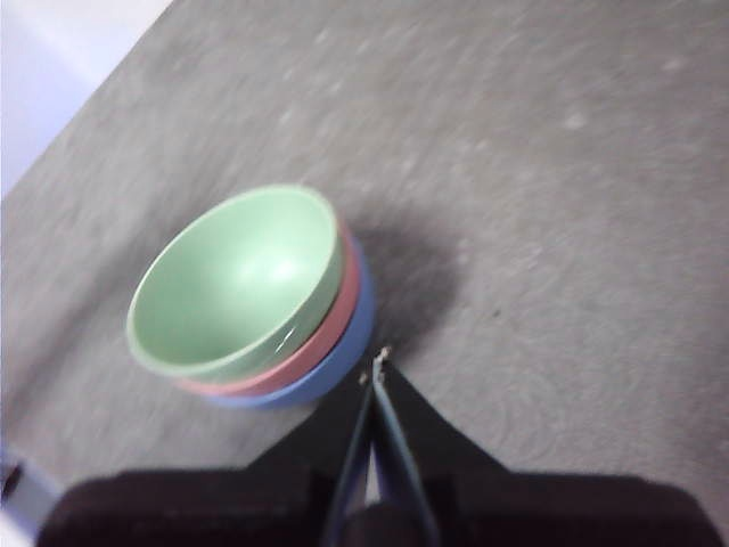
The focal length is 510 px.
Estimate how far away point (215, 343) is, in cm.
38.1
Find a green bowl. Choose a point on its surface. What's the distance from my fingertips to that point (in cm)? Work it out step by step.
Where the fingertips would meet: at (373, 371), depth: about 13.4 cm
Green bowl: at (236, 293), depth: about 40.4 cm
Ahead = object depth - fingertip depth = 40.4 - 13.4 = 27.0 cm
Right of the fingertips: about -10.8 cm
Down from the fingertips: about -0.9 cm
Total distance = sqrt(ahead^2 + right^2 + down^2) = sqrt(27.0^2 + (-10.8)^2 + (-0.9)^2) = 29.1 cm
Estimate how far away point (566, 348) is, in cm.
32.9
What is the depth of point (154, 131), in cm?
68.6
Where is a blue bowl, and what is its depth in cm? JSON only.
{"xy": [345, 353], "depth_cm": 32.2}
